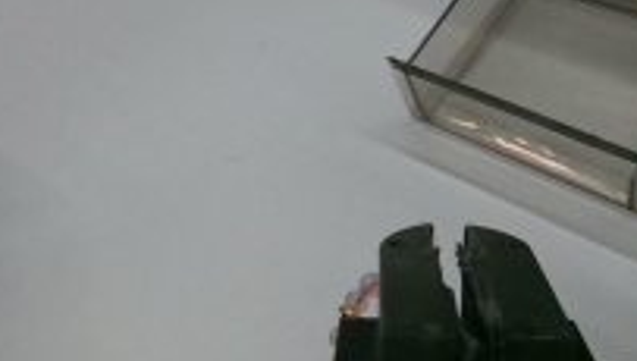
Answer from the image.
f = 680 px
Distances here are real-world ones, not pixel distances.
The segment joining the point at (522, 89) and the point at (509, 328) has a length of 6.3 in.
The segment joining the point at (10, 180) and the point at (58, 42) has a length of 2.9 in.
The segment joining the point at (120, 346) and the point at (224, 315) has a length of 1.4 in.
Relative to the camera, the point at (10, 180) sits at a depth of 11.2 in.
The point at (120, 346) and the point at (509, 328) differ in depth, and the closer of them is the point at (509, 328).
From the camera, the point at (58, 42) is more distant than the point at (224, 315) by 4.2 in.
